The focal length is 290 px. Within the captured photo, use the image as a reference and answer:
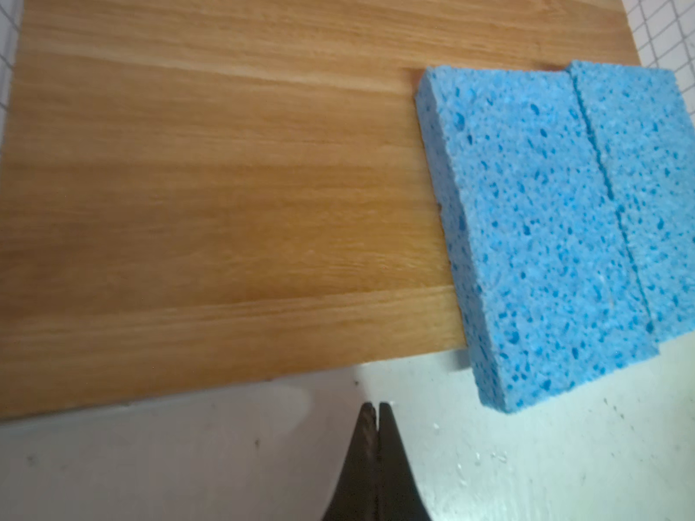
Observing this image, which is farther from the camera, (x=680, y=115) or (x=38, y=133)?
(x=680, y=115)

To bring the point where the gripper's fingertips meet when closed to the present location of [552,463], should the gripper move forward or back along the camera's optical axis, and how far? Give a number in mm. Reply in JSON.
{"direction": "forward", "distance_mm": 21}

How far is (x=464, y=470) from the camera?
108mm

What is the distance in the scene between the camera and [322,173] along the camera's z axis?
0.105 metres

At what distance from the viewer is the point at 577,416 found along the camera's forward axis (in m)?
0.122

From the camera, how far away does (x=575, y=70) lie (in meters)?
0.122

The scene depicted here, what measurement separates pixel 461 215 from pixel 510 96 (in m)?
0.057

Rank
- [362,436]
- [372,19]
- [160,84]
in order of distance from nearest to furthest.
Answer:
[362,436]
[160,84]
[372,19]

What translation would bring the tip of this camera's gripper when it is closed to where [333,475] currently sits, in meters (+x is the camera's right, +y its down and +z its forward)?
(-0.012, 0.018, 0.005)

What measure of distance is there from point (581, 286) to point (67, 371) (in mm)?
161

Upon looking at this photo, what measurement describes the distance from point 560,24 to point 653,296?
0.476 feet

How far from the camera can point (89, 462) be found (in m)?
0.089

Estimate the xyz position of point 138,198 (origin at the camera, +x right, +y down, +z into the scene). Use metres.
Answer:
(-0.061, -0.017, 0.092)

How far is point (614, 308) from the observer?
0.338ft

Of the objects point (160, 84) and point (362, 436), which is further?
point (160, 84)

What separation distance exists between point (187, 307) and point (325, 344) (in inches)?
1.64

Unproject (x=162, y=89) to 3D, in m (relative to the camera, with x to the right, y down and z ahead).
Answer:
(-0.059, -0.052, 0.099)

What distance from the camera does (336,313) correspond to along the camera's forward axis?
0.097 meters

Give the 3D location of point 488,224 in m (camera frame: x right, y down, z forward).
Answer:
(0.050, -0.012, 0.099)

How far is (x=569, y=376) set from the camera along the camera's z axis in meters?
0.094

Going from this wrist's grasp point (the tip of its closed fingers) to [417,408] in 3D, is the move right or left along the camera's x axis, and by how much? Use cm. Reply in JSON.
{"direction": "right", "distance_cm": 1.9}

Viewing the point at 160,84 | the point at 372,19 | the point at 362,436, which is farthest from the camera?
the point at 372,19

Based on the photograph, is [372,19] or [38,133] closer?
[38,133]

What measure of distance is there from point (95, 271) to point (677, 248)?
0.215 m

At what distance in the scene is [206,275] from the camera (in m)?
0.092

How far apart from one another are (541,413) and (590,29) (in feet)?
0.661

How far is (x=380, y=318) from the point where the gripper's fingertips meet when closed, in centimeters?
3.2
